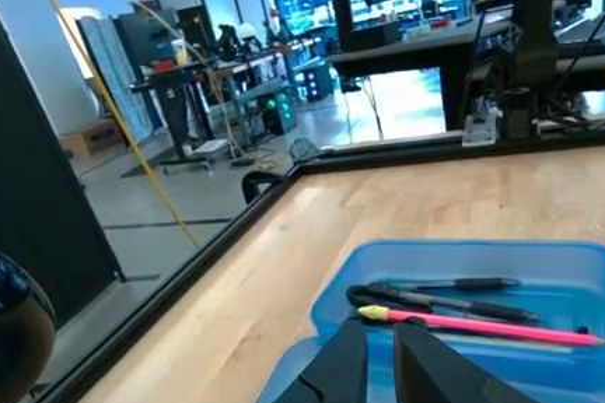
Does the box at (580, 265) lie on the left-hand or right-hand side of the gripper?
right
0.3 m forward along the gripper axis — would that still leave it short of the box at (580, 265)? True or false?
false
